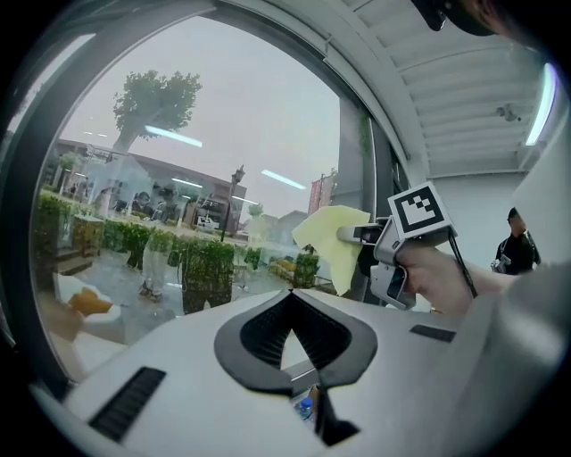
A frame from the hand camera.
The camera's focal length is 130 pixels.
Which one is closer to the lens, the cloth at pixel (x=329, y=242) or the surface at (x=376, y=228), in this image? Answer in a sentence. Between the cloth at pixel (x=329, y=242) and the surface at (x=376, y=228), the one that comes first in depth is the surface at (x=376, y=228).
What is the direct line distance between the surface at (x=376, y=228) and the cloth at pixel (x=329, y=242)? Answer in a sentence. As the crow flies, the surface at (x=376, y=228) to the cloth at pixel (x=329, y=242) is 10.7 centimetres.
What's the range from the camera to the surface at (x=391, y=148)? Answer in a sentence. In this image, the depth of the surface at (x=391, y=148) is roughly 95.1 centimetres.
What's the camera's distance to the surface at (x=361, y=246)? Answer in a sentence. The camera is separated from the surface at (x=361, y=246) by 23.4 centimetres.
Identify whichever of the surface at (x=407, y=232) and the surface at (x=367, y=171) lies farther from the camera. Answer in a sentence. Checking the surface at (x=407, y=232) against the surface at (x=367, y=171), the farther from the camera turns out to be the surface at (x=367, y=171).
